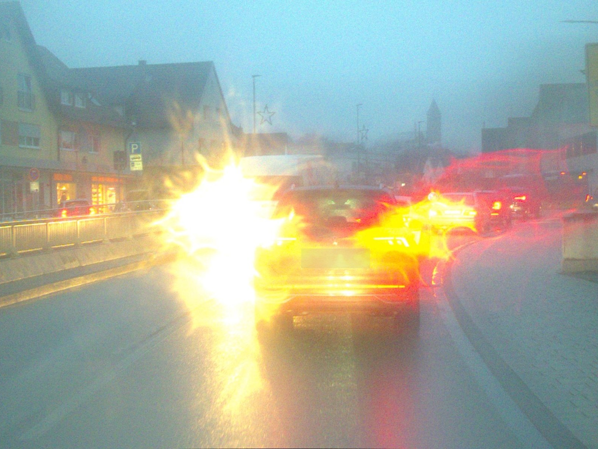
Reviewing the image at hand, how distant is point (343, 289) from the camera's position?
513 inches

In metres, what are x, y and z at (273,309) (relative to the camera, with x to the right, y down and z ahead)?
(-0.26, 0.87, 13.10)

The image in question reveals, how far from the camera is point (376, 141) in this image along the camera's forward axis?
1316 cm

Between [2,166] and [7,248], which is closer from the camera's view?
[7,248]

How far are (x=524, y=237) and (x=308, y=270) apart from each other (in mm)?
10833

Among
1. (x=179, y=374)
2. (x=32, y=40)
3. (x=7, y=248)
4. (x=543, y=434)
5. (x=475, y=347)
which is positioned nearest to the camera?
(x=543, y=434)

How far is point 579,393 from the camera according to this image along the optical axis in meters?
9.77

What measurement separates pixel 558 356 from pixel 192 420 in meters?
4.34

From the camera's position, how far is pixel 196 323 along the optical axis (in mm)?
15699

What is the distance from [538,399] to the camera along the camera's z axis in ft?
31.6

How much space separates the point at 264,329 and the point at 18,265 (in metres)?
9.82

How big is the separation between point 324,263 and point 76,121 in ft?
221

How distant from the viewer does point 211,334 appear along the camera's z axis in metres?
14.2

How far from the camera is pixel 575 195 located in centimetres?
2287

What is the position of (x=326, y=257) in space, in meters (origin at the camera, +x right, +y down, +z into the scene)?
(0.28, 0.34, 13.13)

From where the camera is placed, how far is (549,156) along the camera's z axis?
2296cm

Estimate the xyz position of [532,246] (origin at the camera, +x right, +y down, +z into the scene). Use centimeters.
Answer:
(417, 38, 2295)

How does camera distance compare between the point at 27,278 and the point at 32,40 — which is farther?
the point at 32,40

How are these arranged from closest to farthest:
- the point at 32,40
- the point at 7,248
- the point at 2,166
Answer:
the point at 7,248 < the point at 2,166 < the point at 32,40

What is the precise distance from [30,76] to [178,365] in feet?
208

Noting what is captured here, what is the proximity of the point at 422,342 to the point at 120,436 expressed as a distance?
5.17 meters

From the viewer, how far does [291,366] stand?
42.5 ft

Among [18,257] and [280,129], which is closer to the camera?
[280,129]
